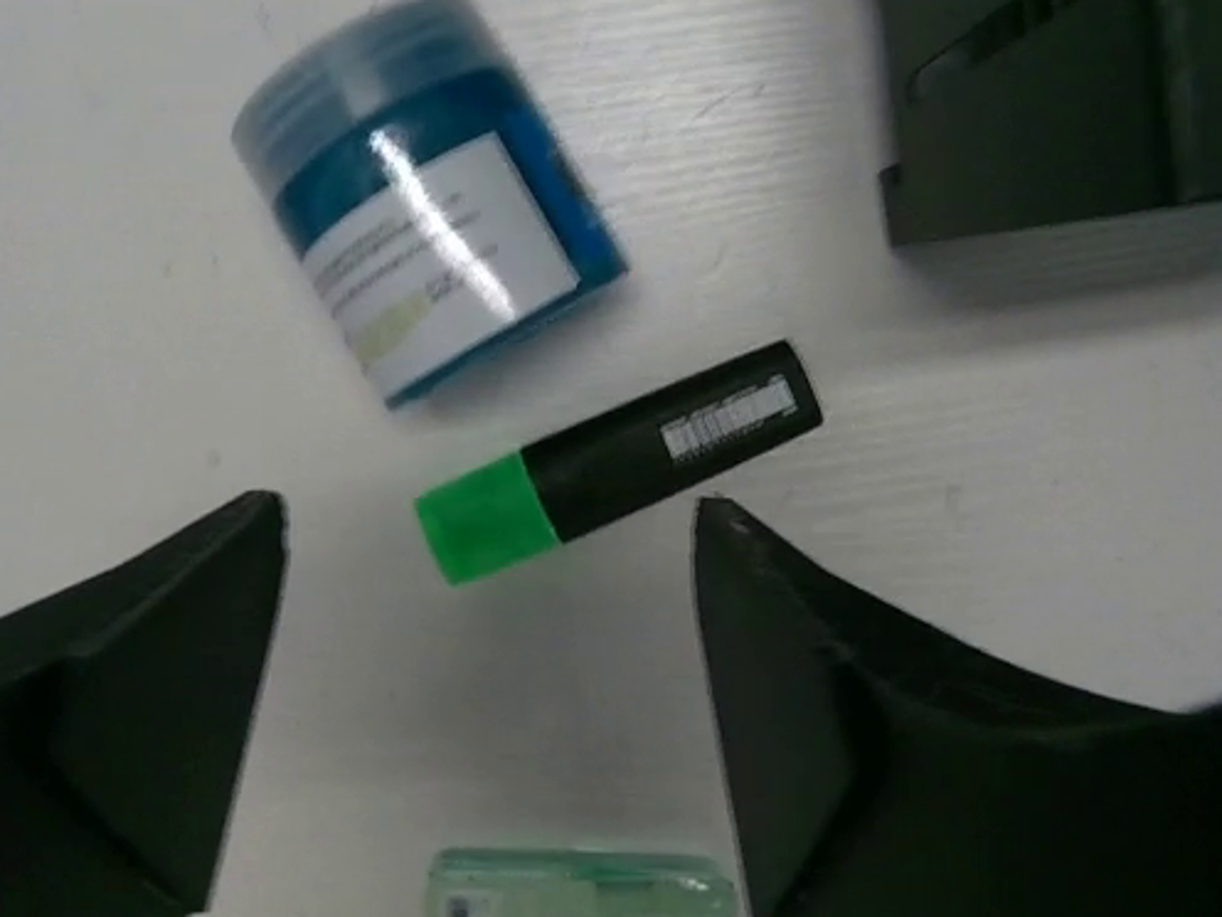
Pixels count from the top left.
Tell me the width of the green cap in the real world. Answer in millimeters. From the image, the width of the green cap is estimated at 31mm.
